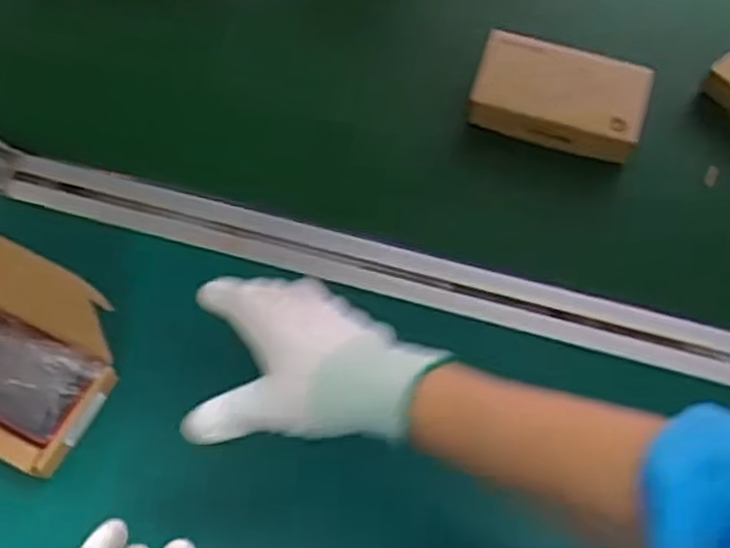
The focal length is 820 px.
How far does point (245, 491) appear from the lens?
0.535 metres

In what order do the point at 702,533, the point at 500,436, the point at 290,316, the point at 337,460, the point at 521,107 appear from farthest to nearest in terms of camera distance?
the point at 521,107 → the point at 337,460 → the point at 290,316 → the point at 500,436 → the point at 702,533

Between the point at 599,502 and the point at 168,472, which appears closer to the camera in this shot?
the point at 599,502

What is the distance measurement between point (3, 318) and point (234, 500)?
0.209 m

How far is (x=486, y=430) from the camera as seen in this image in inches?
15.41

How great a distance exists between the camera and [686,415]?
0.368m

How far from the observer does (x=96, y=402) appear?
560 mm

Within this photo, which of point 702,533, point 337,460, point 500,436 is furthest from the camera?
point 337,460

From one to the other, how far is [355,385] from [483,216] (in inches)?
14.51

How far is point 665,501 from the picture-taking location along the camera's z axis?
339 mm

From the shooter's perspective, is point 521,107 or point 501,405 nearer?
point 501,405

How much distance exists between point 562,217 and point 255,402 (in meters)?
0.385

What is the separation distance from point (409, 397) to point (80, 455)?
265 millimetres

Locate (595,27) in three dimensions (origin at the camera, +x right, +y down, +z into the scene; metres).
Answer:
(0.288, -0.308, 1.020)

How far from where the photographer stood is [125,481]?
54.5 cm

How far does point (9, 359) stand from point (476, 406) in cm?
33.9

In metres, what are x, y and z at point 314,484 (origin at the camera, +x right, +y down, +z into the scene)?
(-0.033, 0.135, 0.524)

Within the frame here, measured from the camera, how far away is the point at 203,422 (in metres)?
0.453

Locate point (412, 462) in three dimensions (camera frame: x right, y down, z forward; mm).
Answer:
(29, 114, 496)

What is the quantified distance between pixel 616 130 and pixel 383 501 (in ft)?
1.159

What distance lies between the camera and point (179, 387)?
0.557 meters

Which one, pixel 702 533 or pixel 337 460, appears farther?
pixel 337 460

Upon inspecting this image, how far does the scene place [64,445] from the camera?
0.543m
